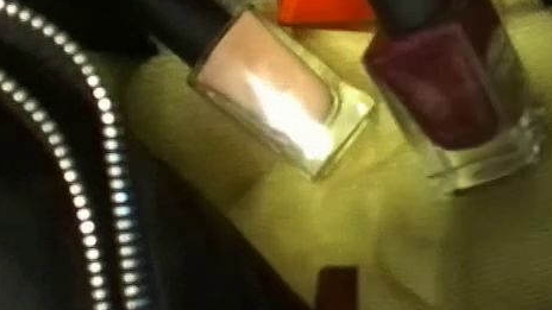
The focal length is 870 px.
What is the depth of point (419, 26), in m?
0.20
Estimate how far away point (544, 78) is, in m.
0.22
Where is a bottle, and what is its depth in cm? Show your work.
Pixel: (259, 77)
Edge pixels: (209, 101), (270, 22)
Size in the image = √((270 − 209)² + (101 − 22)²) = 100 px
Real size ≈ 2.6 cm
Depth = focal length × real size ÷ size in the image = 870 × 2.6 ÷ 100 = 22.6 cm
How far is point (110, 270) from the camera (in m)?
0.14
